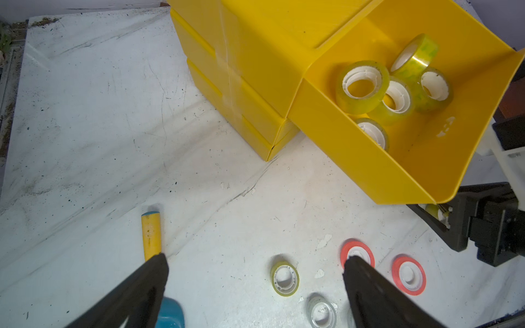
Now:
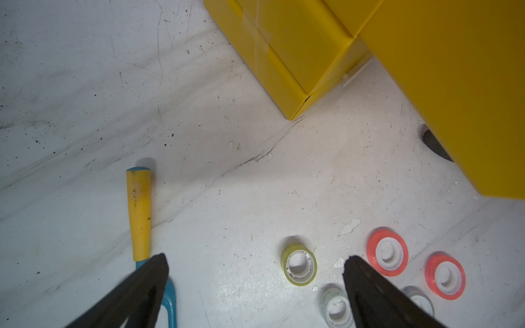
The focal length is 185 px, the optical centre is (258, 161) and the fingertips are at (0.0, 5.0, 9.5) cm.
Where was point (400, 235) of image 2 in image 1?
[366, 244]
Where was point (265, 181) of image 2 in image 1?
[252, 211]
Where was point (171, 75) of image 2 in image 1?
[173, 137]
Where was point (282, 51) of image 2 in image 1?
[250, 119]
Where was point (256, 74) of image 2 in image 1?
[237, 130]
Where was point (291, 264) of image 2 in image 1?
[278, 279]
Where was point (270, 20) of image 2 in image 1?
[239, 102]
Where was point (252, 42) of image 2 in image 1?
[231, 111]
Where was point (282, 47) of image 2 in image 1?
[250, 117]
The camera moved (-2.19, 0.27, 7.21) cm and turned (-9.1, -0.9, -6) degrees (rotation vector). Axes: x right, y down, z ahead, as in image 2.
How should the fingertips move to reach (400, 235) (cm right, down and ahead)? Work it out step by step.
In image 1: (366, 244)
Lens distortion: small
Corrected for the turn = (366, 244) rotated by (9.1, 0.9, 6) degrees = (356, 222)
Parallax in x = 356 − 400 = -44 px
Pixels from centre = 356 − 258 = 98 px
Depth = (focal length × move right − pixels from centre × move ahead) / parallax = (185 × (-2.19) − 98 × 7.21) / (-44) = (-405.15 − 706.58) / (-44) = -1111.73 / (-44) = 25.3 cm
Right of the camera ≈ 19.6 cm
Down from the camera ≈ 9.5 cm
Offset = (right, down, depth) − fingertips = (19.6, 9.5, 25.3) − (0.0, 5.0, 9.5) = (19.6, 4.5, 15.8) cm
Would the fingertips close on that exact spot? no
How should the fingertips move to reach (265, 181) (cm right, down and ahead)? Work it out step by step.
In image 1: (252, 211)
Lens distortion: small, but non-square pixels can throw off triangulation
Estimated depth ≈ 25.3 cm
Right of the camera ≈ 1.0 cm
Down from the camera ≈ 2.5 cm
Offset = (right, down, depth) − fingertips = (1.0, 2.5, 25.3) − (0.0, 5.0, 9.5) = (1.0, -2.5, 15.8) cm
Would the fingertips close on that exact spot? no
